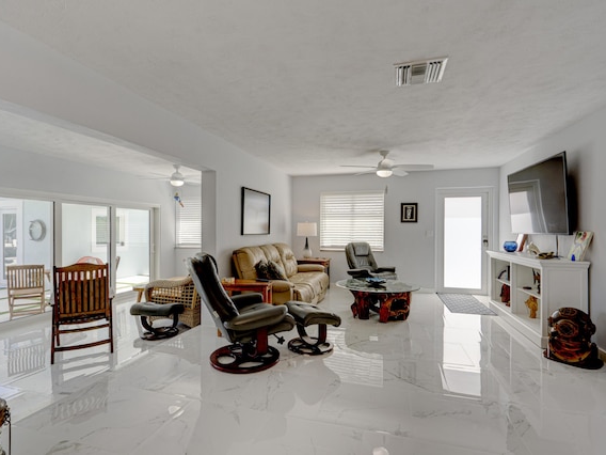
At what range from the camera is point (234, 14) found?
177cm

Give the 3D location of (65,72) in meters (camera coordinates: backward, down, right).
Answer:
(-2.18, -1.07, -1.64)

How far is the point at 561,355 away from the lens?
10.5ft

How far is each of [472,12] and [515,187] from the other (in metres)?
3.73

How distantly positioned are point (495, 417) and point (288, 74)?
9.34ft

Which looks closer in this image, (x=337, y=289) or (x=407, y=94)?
(x=407, y=94)

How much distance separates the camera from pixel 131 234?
6590 millimetres

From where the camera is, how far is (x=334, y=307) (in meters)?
5.29

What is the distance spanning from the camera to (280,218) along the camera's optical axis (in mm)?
6745

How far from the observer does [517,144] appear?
463 cm

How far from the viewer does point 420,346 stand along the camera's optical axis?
357 centimetres

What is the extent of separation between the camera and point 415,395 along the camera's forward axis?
2494mm

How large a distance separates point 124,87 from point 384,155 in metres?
3.70

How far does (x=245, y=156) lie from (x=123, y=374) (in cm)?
338

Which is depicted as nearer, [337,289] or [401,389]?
[401,389]

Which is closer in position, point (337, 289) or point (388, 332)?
point (388, 332)

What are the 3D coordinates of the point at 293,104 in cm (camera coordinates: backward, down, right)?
(-310, -119, -9)

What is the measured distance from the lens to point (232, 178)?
463cm

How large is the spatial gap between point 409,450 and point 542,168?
3739mm

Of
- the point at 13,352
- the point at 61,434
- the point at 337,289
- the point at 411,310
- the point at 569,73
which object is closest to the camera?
the point at 61,434

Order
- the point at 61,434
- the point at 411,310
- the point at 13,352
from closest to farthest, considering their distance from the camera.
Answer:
the point at 61,434
the point at 13,352
the point at 411,310

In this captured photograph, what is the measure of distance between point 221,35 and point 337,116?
173 cm

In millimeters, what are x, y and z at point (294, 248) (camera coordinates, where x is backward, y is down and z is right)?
(-7502, 482, -194)
